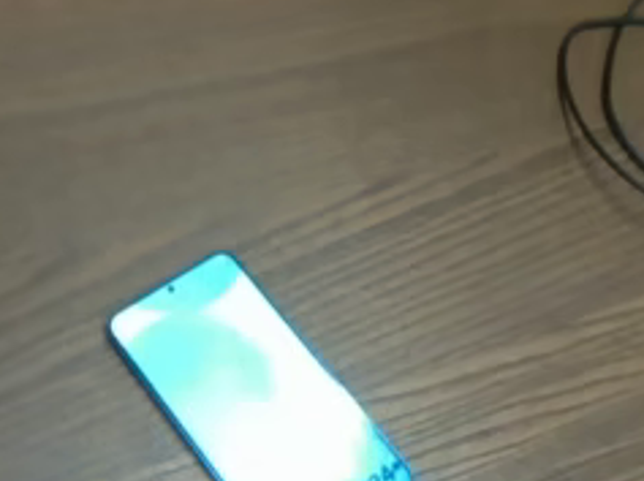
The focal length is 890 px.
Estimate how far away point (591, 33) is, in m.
0.65
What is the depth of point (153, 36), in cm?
54.6
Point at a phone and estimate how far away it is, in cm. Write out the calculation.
Pixel: (311, 471)
Edges: (199, 458), (323, 366)
Span in pixels = √((323 - 199)² + (458 - 366)²) = 154 px
Real span ≈ 7.4 cm
Distance = focal length · real span / span in pixels = 890 · 7.4 / 154 = 42.8 cm
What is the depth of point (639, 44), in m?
0.66
